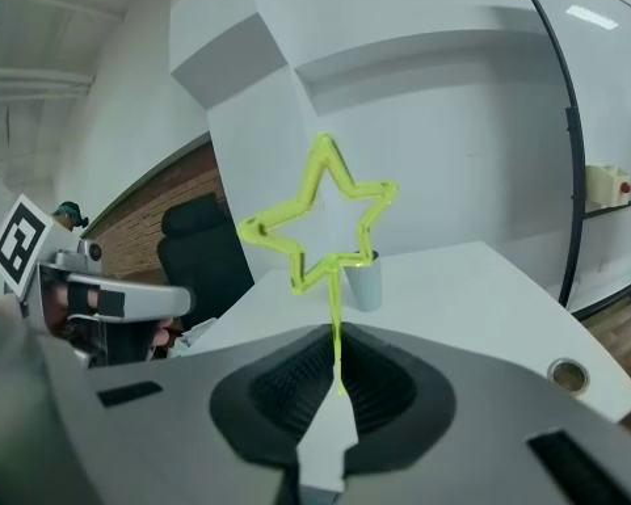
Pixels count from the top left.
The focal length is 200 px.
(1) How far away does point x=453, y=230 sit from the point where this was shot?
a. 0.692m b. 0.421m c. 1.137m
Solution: a. 0.692m
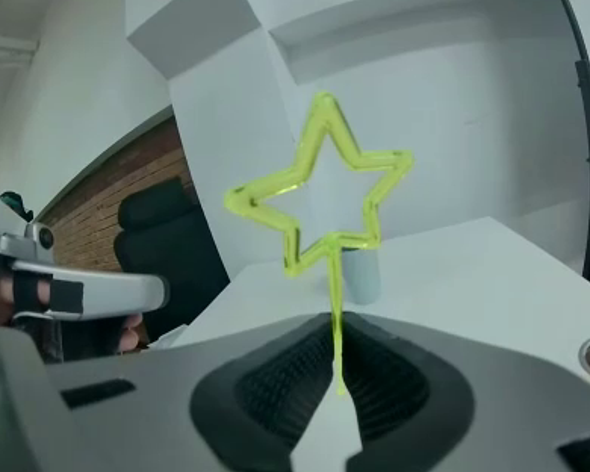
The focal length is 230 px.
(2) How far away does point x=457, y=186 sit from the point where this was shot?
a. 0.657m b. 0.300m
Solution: a. 0.657m
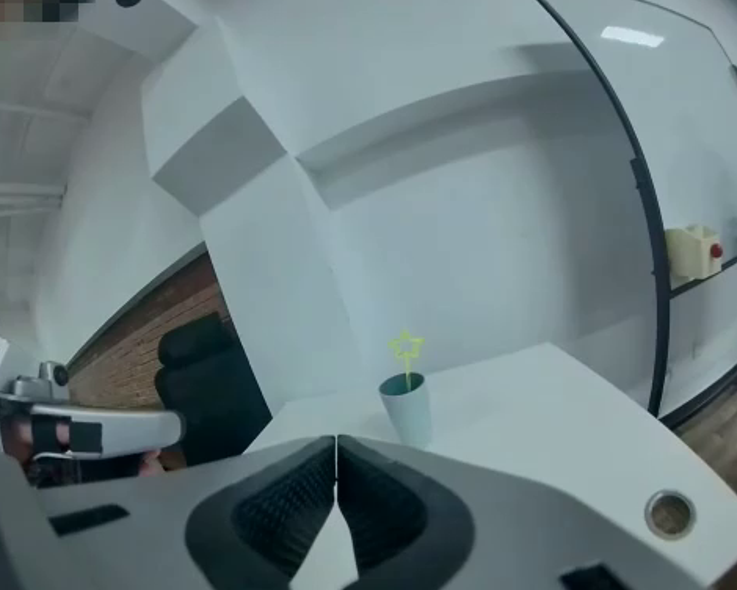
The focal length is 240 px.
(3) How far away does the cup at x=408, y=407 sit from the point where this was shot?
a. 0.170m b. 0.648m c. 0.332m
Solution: c. 0.332m
